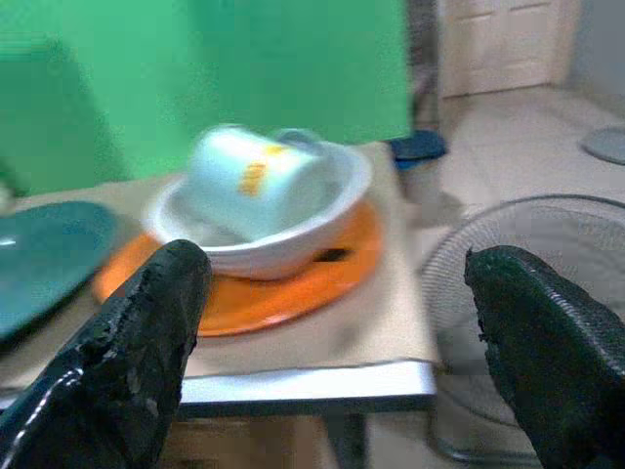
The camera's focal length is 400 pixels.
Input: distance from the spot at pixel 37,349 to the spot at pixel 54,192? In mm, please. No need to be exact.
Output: Around 346 millimetres.
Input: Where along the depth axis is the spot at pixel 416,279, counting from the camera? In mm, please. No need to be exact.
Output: Close to 279 millimetres.
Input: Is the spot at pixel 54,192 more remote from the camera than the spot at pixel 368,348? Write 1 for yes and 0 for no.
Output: 1
